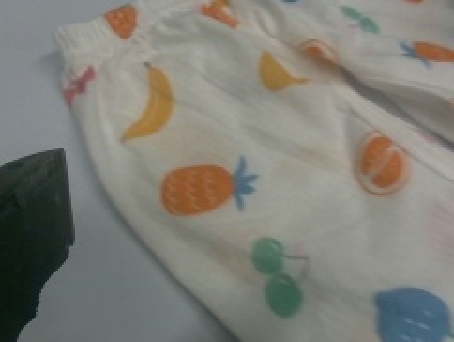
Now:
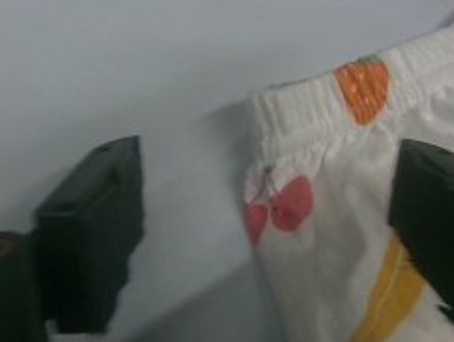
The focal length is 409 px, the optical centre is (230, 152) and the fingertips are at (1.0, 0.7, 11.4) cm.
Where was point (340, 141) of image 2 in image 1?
[113, 49]
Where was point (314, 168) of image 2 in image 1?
[99, 64]
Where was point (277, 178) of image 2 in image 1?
[77, 71]
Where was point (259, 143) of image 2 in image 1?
[62, 54]
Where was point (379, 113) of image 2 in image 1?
[134, 32]
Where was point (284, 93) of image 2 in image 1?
[71, 27]
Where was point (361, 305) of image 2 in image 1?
[130, 121]
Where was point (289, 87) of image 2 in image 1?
[74, 24]
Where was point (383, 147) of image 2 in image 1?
[140, 48]
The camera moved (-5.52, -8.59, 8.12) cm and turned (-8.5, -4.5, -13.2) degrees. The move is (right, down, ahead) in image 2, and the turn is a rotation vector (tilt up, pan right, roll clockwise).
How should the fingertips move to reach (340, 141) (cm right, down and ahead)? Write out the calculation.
In image 1: (113, 49)
Lens distortion: small
With the camera's turn undone = (113, 49) rotated by (8.5, 4.5, 13.2) degrees = (176, -37)
Parallax in y = -37 − 141 = -178 px
Pixels from centre = -37 − 152 = -189 px
Depth = (focal length × move down − pixels from centre × move ahead) ÷ parallax = (409 × (-8.59) − (-189) × 8.12) ÷ (-178) = (-3513.31 − (-1534.68)) ÷ (-178) = -1978.63 ÷ (-178) = 11.1 cm
Right of the camera = (x − centre x) × depth ÷ focal length = (340 − 230) × 11.1 ÷ 409 = 3.0 cm
Down from the camera = (y − centre y) × depth ÷ focal length = (141 − 152) × 11.1 ÷ 409 = -0.3 cm
From the fingertips = (right, down, depth) − fingertips = (3.0, -0.3, 11.1) − (1.0, 0.7, 11.4) = (2.0, -1.0, -0.3) cm
Would the fingertips close on that exact spot? maybe
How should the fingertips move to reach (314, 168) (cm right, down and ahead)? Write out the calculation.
In image 1: (99, 64)
Lens distortion: small
With the camera's turn undone = (99, 64) rotated by (8.5, 4.5, 13.2) degrees = (159, -24)
Parallax in y = -24 − 168 = -192 px
Pixels from centre = -24 − 152 = -176 px
Depth = (focal length × move down − pixels from centre × move ahead) ÷ parallax = (409 × (-8.59) − (-176) × 8.12) ÷ (-192) = (-3513.31 − (-1429.12)) ÷ (-192) = -2084.19 ÷ (-192) = 10.9 cm
Right of the camera = (x − centre x) × depth ÷ focal length = (314 − 230) × 10.9 ÷ 409 = 2.2 cm
Down from the camera = (y − centre y) × depth ÷ focal length = (168 − 152) × 10.9 ÷ 409 = 0.4 cm
From the fingertips = (right, down, depth) − fingertips = (2.2, 0.4, 10.9) − (1.0, 0.7, 11.4) = (1.2, -0.3, -0.5) cm
Would the fingertips close on that exact spot? yes
